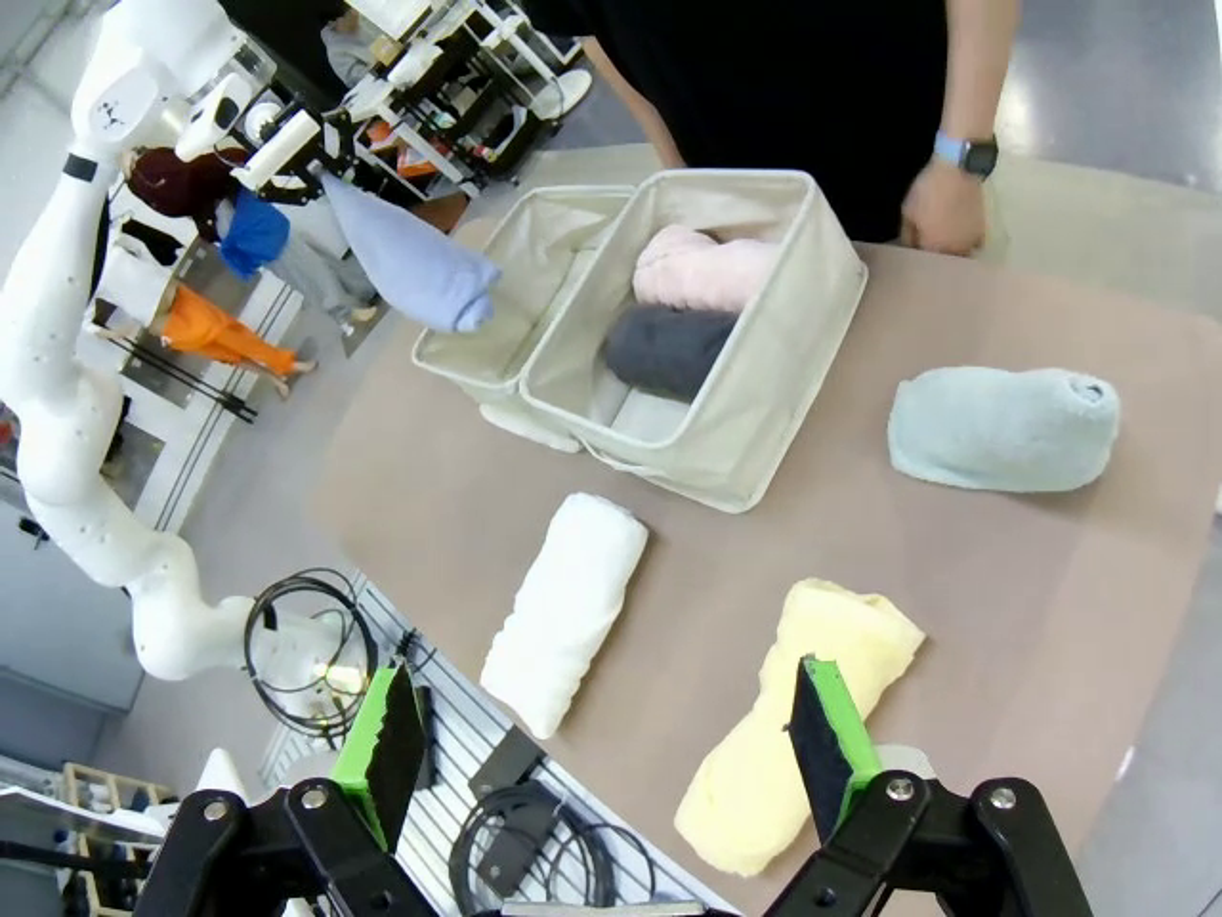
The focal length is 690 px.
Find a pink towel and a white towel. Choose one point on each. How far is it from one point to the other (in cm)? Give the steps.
Pink towel: pixel (684, 268), depth: about 62.0 cm
White towel: pixel (569, 597), depth: about 60.9 cm
Offset across the image: about 31.6 cm
Depth offset = 62.0 - 60.9 = 1.1 cm
Distance = sqrt(offset across the image^2 + depth offset^2) = sqrt(31.6^2 + 1.1^2) = 31.6 cm
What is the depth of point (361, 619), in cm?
105.6
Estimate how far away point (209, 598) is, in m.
3.29
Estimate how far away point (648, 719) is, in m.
0.59
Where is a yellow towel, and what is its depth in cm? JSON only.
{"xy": [745, 807], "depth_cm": 44.0}
